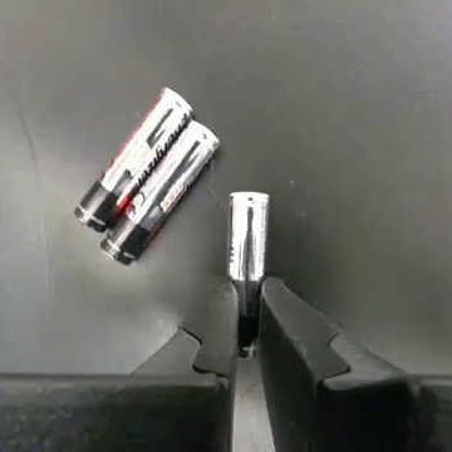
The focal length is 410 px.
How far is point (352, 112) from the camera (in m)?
0.118
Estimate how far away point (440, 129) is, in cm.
11.6
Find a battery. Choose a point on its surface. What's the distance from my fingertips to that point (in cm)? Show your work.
Where the fingertips would meet: pixel (247, 302), depth ≈ 11.0 cm
Battery: pixel (148, 143), depth ≈ 11.4 cm
Ahead = object depth - fingertip depth = 11.4 - 11.0 = 0.4 cm
Right of the fingertips ≈ -2.7 cm
Down from the fingertips ≈ -4.3 cm
Distance = sqrt(ahead^2 + right^2 + down^2) = sqrt(0.4^2 + (-2.7)^2 + (-4.3)^2) = 5.1 cm
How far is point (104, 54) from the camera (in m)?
0.122
